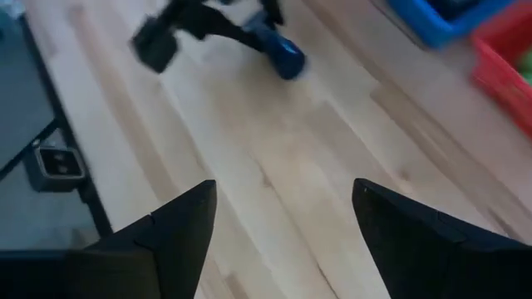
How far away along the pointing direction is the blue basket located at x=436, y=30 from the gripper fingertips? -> 11.7 centimetres or so.
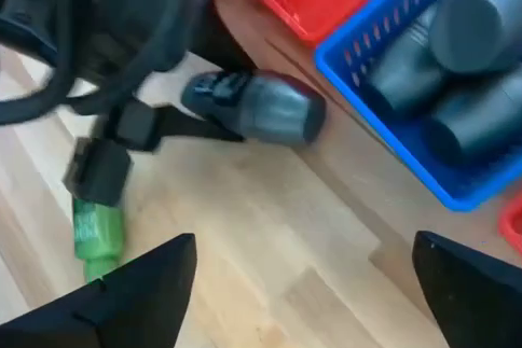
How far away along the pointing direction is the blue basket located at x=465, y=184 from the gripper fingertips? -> 6.7 centimetres or so.
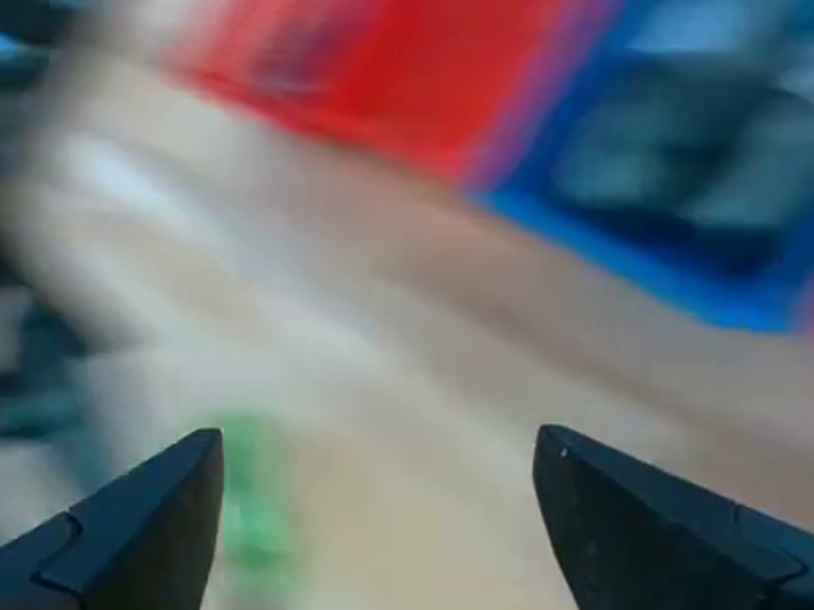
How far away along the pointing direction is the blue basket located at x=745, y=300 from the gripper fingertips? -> 9.2 centimetres or so.
